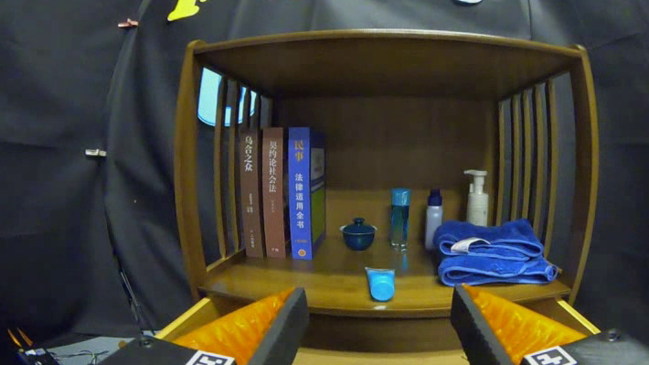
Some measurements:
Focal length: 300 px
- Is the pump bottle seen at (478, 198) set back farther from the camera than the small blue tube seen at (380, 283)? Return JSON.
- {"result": true}
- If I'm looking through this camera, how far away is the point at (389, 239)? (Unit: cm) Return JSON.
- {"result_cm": 64.2}
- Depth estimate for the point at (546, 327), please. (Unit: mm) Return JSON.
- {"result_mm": 75}
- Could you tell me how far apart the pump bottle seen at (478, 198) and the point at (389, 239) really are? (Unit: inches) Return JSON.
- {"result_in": 8.6}
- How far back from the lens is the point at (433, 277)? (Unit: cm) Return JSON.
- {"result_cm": 41.8}
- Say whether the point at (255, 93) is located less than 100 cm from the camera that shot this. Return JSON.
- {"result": true}
